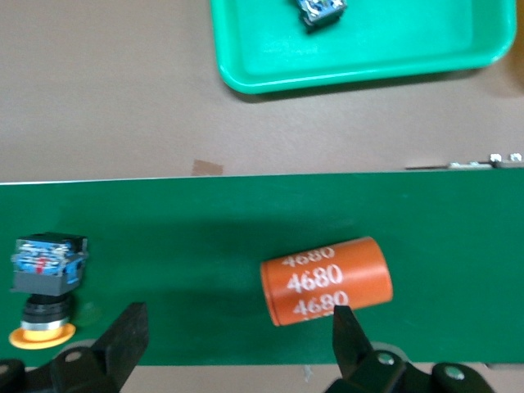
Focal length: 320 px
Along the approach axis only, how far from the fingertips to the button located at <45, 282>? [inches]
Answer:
2.3 inches.
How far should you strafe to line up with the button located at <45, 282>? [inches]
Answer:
5.6 inches left.
